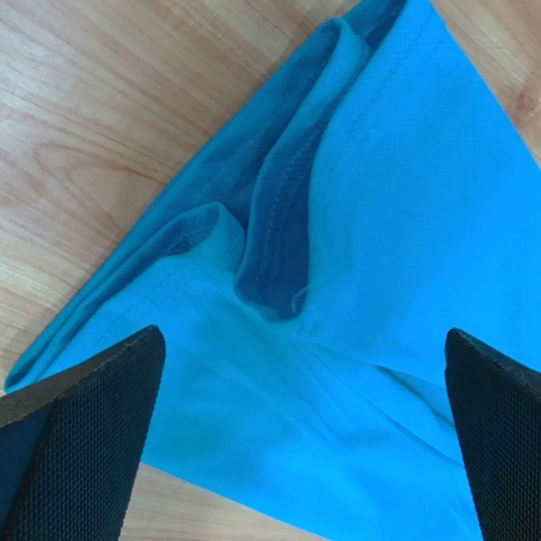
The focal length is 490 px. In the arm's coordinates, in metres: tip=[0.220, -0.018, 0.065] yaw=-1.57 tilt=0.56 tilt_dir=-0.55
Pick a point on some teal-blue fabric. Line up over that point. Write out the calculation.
Teal-blue fabric: at (357, 230)
Spot straight below the gripper: (265, 275)
Offset right in the picture ≈ 0.040 m
Offset up in the picture ≈ 0.014 m
Picture right, in the arm's axes = (cos(yaw), sin(yaw)) = (cos(-1.57), sin(-1.57)) = (0.001, -1.000)
Picture up, in the arm's axes = (-sin(yaw), cos(yaw)) = (1.000, 0.001)
Move = offset right × picture right + offset up × picture up = 0.040 × (0.001, -1.000) + 0.014 × (1.000, 0.001) = (0.014, -0.040) m
Goal = tip + move = (0.220, -0.018) + (0.014, -0.040) = (0.234, -0.058) m
Length of the move = √(0.014² + (-0.040)²) = 0.042 m
Lined up to begin with (within 0.02 m)? 0.042 ≥ 0.02, so no
